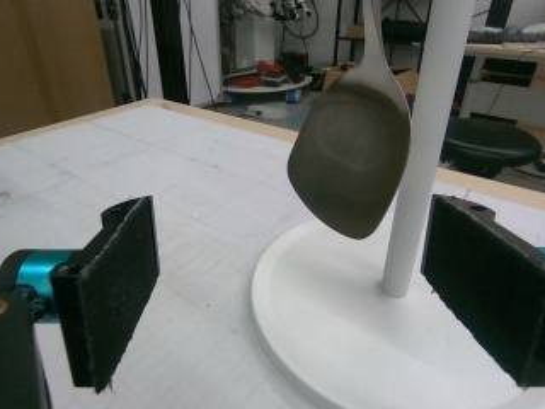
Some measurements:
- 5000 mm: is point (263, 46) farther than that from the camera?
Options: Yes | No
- No
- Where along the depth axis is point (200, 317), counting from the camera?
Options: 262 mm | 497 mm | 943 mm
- 262 mm
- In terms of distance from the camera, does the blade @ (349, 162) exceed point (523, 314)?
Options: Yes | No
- Yes
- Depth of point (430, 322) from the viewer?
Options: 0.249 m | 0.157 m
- 0.249 m
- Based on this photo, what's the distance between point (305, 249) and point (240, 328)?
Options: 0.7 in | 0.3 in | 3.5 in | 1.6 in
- 3.5 in
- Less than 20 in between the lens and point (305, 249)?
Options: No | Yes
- Yes
